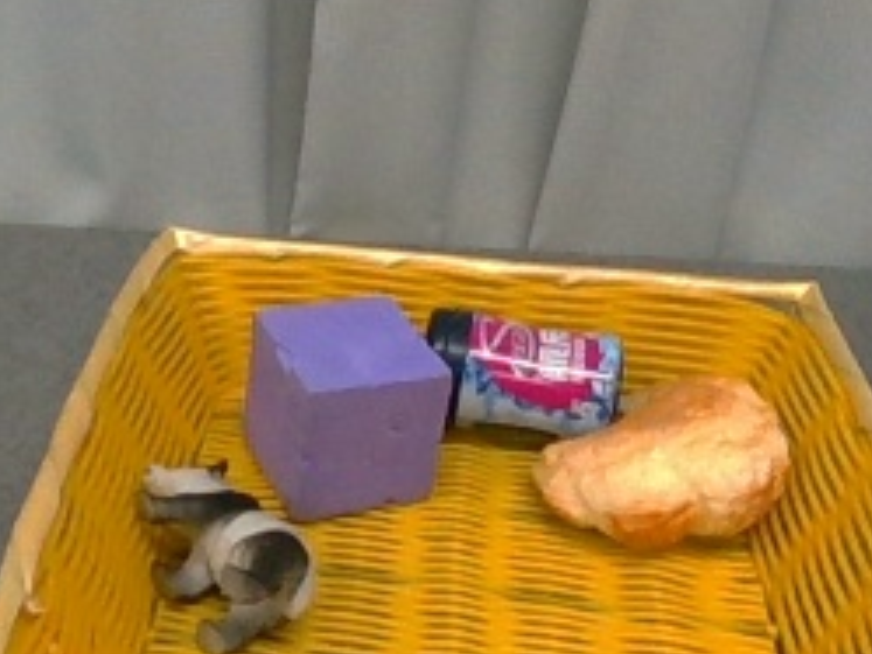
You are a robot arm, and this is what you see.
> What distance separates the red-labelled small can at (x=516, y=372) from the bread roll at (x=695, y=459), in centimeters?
around 8.4 cm
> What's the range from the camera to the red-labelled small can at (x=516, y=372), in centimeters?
around 55.1 cm
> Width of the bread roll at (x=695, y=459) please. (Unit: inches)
around 2.1 in
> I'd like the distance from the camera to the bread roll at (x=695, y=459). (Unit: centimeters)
around 49.4 cm
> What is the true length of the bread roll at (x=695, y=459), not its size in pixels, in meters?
around 0.081 m
